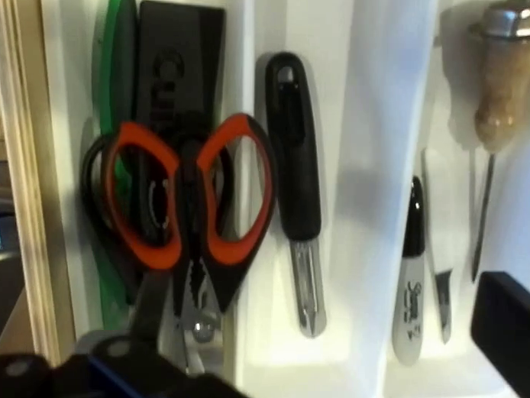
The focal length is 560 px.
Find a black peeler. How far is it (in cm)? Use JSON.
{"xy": [298, 157], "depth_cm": 32.5}
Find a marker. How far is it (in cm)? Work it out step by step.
Location: (409, 303)
Opposite edges: (405, 364), (415, 176)
Apparent span = √((415 − 405)² + (364 − 176)²) = 188 px
Actual span ≈ 12.8 cm
Depth = focal length × actual span / apparent span = 560 × 12.8 / 188 = 38.1 cm
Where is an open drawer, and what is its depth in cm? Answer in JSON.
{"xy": [14, 105], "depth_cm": 23.6}
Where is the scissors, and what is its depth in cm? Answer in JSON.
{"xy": [231, 250], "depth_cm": 30.2}
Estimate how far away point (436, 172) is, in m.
0.352
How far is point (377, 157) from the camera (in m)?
0.328
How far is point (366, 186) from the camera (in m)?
0.339
